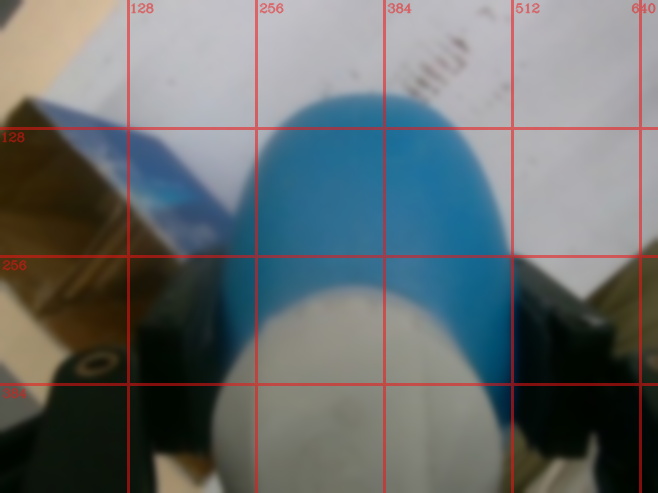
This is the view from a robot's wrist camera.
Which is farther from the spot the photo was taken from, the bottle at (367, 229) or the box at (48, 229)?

The box

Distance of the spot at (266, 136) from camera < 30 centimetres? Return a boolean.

False

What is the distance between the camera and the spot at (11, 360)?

47.6 centimetres

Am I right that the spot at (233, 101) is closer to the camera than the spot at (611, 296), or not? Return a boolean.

True

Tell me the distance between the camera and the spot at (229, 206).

42.2 centimetres

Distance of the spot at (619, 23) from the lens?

38.3 centimetres

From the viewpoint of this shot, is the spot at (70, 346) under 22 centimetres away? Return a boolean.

False

